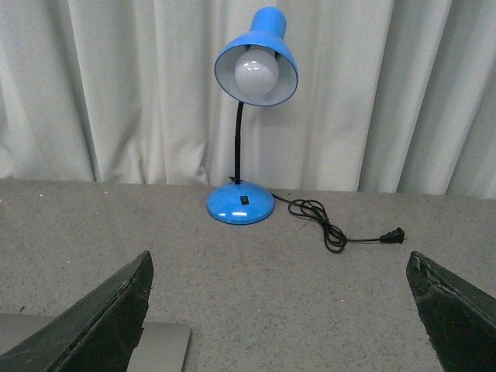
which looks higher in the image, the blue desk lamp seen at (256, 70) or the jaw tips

The blue desk lamp seen at (256, 70).

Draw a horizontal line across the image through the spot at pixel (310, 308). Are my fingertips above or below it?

Above.

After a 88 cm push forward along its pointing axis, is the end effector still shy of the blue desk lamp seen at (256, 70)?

Nope.

